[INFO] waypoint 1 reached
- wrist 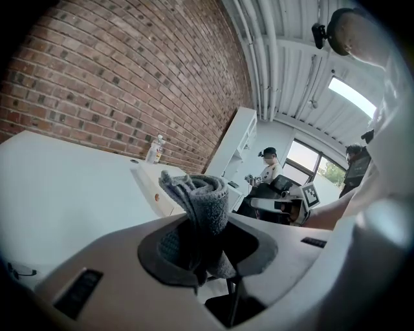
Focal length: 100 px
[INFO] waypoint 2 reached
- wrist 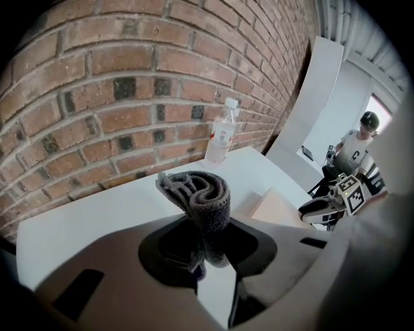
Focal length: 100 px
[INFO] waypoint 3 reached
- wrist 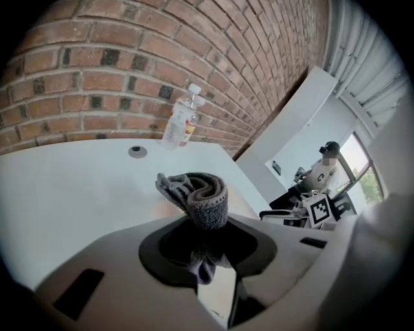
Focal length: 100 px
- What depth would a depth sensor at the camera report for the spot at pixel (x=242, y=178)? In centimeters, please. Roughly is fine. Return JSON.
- {"estimate_cm": 49}
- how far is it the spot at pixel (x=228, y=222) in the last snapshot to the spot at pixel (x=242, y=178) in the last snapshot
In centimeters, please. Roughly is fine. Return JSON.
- {"estimate_cm": 45}
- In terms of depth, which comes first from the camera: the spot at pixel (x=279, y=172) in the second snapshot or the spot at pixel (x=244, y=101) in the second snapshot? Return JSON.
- {"estimate": "spot at pixel (x=244, y=101) in the second snapshot"}
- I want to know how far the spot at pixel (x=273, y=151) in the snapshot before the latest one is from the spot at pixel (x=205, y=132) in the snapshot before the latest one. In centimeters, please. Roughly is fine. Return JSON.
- {"estimate_cm": 93}
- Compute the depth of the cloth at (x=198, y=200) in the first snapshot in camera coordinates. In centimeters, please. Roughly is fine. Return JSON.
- {"estimate_cm": 7}
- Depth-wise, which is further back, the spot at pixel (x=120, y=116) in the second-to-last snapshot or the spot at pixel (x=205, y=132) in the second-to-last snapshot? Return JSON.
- {"estimate": "spot at pixel (x=205, y=132) in the second-to-last snapshot"}
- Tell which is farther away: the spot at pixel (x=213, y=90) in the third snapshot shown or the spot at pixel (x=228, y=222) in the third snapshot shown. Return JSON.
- {"estimate": "spot at pixel (x=213, y=90) in the third snapshot shown"}
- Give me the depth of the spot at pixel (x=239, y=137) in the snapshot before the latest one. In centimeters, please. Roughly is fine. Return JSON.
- {"estimate_cm": 50}
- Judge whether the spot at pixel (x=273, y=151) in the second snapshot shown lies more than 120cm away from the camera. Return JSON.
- {"estimate": false}
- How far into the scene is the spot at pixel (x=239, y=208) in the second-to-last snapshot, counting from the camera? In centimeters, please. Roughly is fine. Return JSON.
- {"estimate_cm": 26}
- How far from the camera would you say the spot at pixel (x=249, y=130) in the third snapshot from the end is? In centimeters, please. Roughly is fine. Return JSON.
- {"estimate_cm": 137}
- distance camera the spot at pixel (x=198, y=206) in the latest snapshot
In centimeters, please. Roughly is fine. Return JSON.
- {"estimate_cm": 7}
